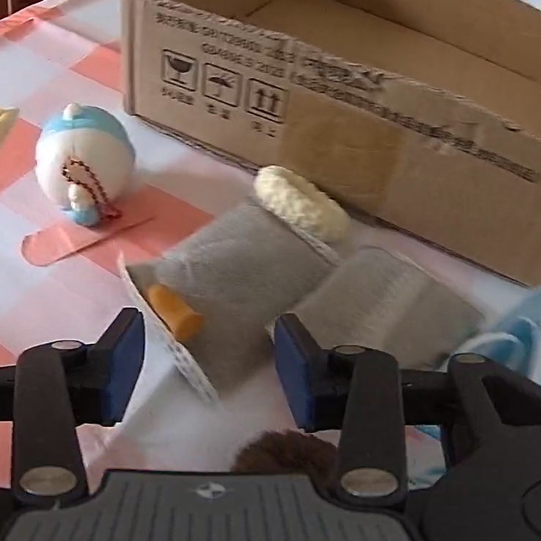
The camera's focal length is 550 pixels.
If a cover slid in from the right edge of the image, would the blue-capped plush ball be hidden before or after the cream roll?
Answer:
after
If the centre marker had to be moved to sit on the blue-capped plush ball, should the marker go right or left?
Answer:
left
